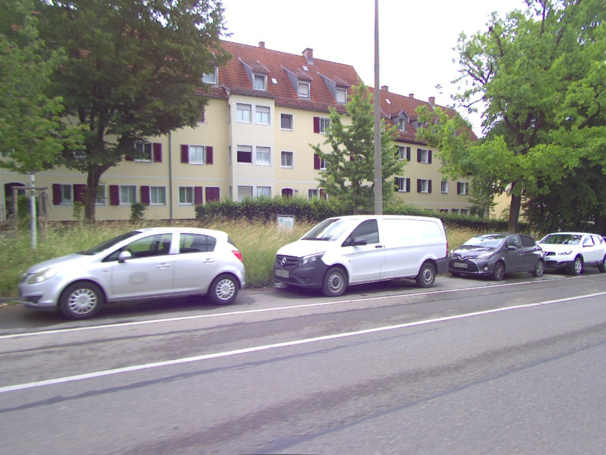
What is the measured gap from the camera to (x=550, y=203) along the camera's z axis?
1036 inches

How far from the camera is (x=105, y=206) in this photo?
23829mm

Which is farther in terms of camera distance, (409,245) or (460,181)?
(460,181)

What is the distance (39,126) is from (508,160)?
21.5 m

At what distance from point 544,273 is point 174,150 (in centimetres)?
2243

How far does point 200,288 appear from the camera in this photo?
23.3 feet

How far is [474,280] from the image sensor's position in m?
11.4

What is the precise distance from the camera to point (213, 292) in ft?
23.8

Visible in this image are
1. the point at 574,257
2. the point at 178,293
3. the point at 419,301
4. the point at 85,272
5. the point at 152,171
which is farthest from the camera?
the point at 152,171

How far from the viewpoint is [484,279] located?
1185 cm

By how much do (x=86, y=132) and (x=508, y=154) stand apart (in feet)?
69.0

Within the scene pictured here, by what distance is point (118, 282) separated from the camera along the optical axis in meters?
6.14

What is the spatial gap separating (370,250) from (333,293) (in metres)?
1.46

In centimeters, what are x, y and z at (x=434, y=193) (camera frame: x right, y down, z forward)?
(1388, -338, 4018)

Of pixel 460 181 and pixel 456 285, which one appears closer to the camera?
pixel 456 285

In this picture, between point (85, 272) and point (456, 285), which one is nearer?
point (85, 272)

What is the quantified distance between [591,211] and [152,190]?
32577 millimetres

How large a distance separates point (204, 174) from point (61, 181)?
29.7ft

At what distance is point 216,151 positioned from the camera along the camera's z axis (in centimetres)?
2731

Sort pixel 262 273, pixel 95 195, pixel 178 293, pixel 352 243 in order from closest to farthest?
pixel 178 293 → pixel 352 243 → pixel 262 273 → pixel 95 195

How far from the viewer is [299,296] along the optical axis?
808 cm

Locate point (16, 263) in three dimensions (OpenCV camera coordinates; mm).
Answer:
(-6632, 798, 8296)

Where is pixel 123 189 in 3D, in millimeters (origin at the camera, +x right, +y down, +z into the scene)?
(-12206, -2515, 24725)
